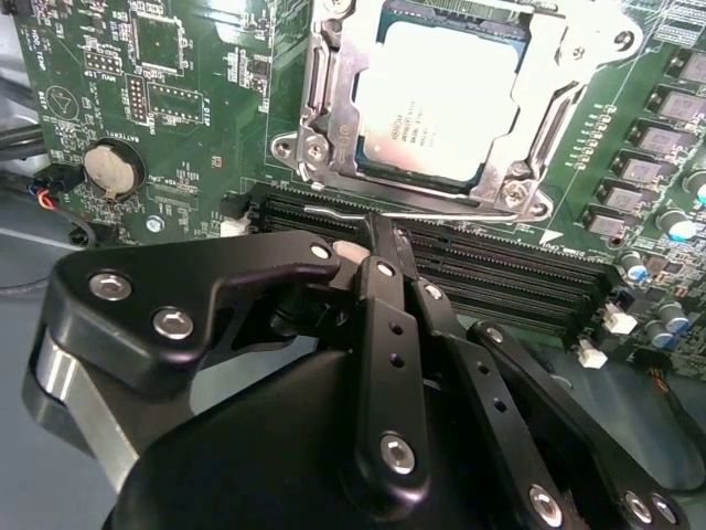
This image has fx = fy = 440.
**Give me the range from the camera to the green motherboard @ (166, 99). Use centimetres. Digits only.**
15.5

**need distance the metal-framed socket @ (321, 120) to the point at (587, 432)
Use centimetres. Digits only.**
11.5

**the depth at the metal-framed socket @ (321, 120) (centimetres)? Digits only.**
14.5

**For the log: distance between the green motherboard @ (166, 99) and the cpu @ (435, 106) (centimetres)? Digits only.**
9.5

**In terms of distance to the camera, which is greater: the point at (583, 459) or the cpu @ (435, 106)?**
cpu @ (435, 106)

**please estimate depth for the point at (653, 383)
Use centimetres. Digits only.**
18.4

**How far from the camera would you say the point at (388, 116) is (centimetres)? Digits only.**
13.9

